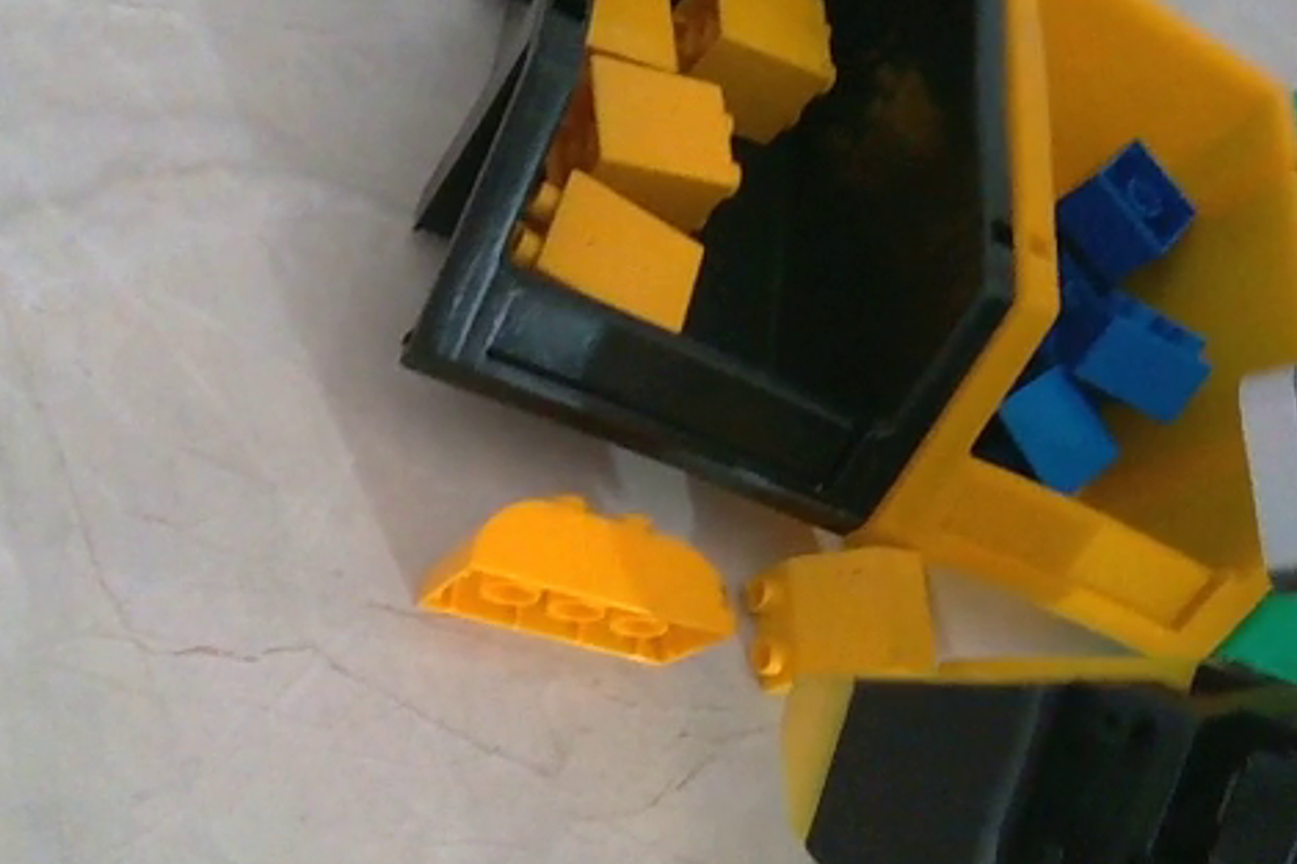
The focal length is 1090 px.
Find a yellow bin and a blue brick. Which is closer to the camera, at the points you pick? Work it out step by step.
Yellow bin: at (1149, 558), depth ≈ 28.0 cm
Blue brick: at (1130, 211), depth ≈ 32.4 cm
Comparison: 28.0 < 32.4
Answer: yellow bin
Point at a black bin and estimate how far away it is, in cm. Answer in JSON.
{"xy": [854, 282], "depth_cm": 27.4}
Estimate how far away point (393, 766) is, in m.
0.228
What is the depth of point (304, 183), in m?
0.265
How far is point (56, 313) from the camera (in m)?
0.228
